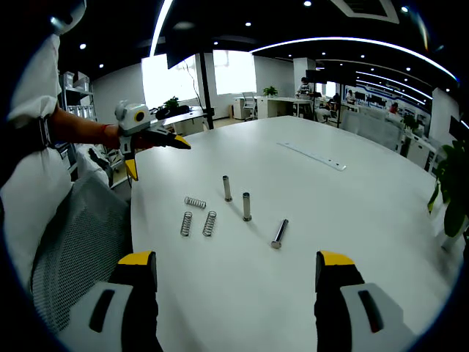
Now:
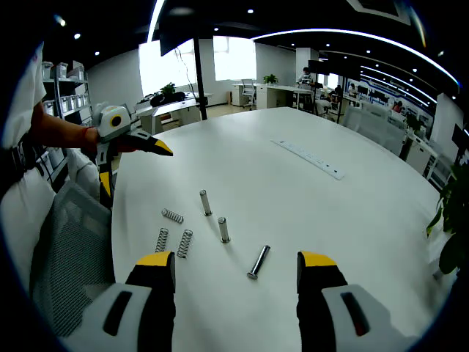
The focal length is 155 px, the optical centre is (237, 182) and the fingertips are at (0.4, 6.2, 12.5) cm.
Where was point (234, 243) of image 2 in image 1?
[255, 221]
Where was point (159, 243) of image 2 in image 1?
[184, 226]
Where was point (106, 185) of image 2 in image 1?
[133, 170]
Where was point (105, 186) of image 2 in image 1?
[131, 171]
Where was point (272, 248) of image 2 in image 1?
[289, 222]
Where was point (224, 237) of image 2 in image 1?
[246, 216]
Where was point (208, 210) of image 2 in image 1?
[229, 196]
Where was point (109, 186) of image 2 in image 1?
[135, 171]
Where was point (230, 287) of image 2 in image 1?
[255, 256]
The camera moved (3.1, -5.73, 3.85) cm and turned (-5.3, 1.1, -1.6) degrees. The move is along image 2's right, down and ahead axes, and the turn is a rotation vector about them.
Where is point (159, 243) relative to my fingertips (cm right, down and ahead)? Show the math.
In image 1: (184, 226)
Lens distortion: too large to triangulate
Estimated depth: about 23.8 cm
Right of the camera: about -14.0 cm
Down from the camera: about 11.0 cm
From the fingertips = (right, down, depth) - fingertips = (-14.0, 11.0, 23.8) - (0.4, 6.2, 12.5) = (-14.4, 4.8, 11.3) cm
Between the fingers? no
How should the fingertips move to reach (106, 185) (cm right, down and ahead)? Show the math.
In image 1: (133, 170)
Lens distortion: too large to triangulate
Estimated depth: about 19.5 cm
Right of the camera: about -22.4 cm
Down from the camera: about 0.6 cm
From the fingertips = (right, down, depth) - fingertips = (-22.4, 0.6, 19.5) - (0.4, 6.2, 12.5) = (-22.8, -5.6, 7.0) cm
Between the fingers? no
